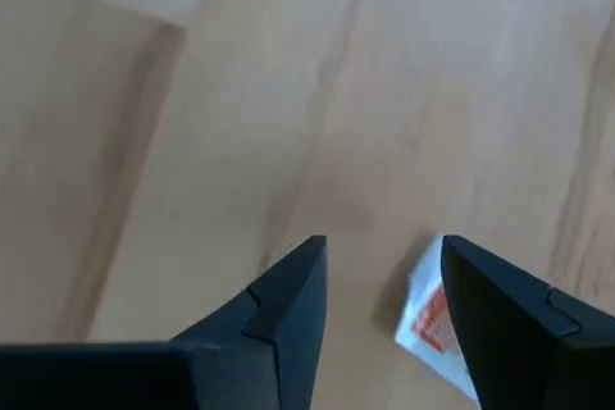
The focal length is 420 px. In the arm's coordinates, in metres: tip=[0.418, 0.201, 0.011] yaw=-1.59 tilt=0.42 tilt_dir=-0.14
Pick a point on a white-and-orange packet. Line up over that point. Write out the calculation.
White-and-orange packet: at (427, 322)
Going straight down, the gripper lands at: (382, 243)
Error right in the picture ≈ 0.014 m
Error up in the picture ≈ -0.024 m
Picture right, in the arm's axes = (cos(yaw), sin(yaw)) = (cos(-1.59), sin(-1.59)) = (-0.019, -1.000)
Picture up, in the arm's axes = (-sin(yaw), cos(yaw)) = (1.000, -0.019)
Move = error right × picture right + error up × picture up = 0.014 × (-0.019, -1.000) + (-0.024) × (1.000, -0.019) = (-0.024, -0.014) m
Target = tip + move = (0.418, 0.201) + (-0.024, -0.014) = (0.394, 0.187) m
Length of the move = √((-0.024)² + (-0.014)²) = 0.028 m
Lined up to begin with (within 0.02 m)? 0.028 ≥ 0.02, so no
